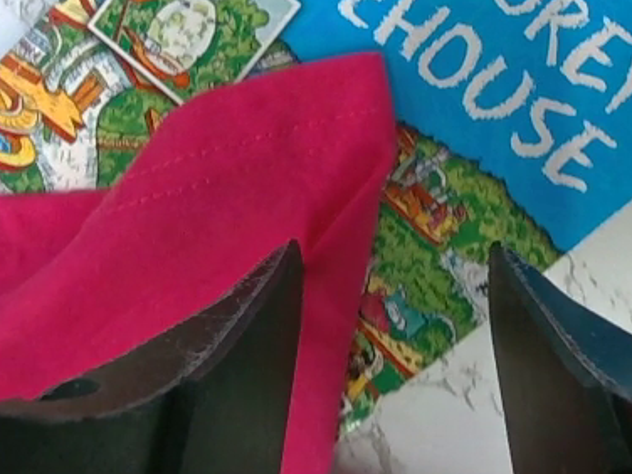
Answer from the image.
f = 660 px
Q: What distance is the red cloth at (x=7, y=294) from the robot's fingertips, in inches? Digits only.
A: 3.7
